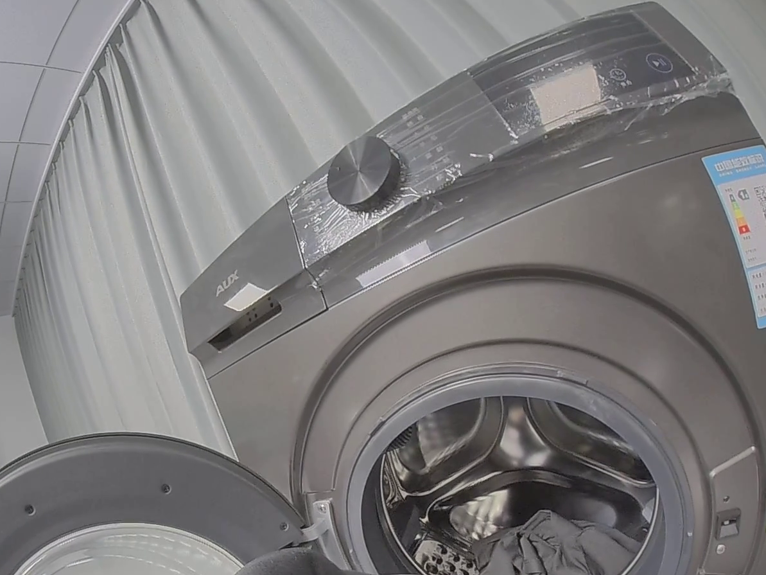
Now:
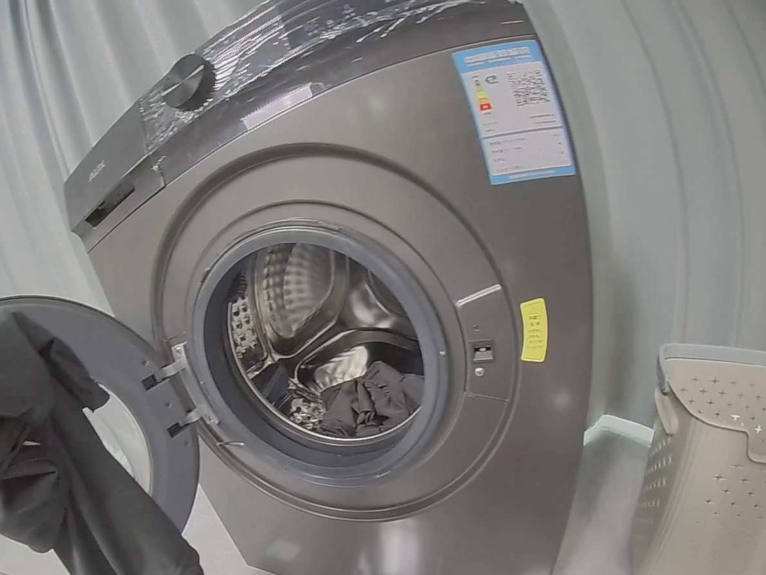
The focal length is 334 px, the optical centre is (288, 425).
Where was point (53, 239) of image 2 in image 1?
[154, 348]
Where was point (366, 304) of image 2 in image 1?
[521, 438]
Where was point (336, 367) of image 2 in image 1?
[479, 508]
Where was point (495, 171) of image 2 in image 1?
[760, 311]
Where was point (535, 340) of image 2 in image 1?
out of view
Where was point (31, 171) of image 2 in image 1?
[134, 279]
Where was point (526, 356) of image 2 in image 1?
out of view
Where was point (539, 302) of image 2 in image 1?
out of view
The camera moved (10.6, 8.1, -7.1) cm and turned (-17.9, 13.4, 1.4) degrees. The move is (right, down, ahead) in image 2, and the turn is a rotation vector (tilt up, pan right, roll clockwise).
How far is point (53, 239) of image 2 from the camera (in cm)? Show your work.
Same point in image 1: (154, 348)
Lens distortion: too large to triangulate
Depth by eye ≈ 112.2 cm
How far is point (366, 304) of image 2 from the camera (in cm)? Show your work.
Same point in image 1: (521, 438)
Lens distortion: too large to triangulate
Depth by eye ≈ 57.5 cm
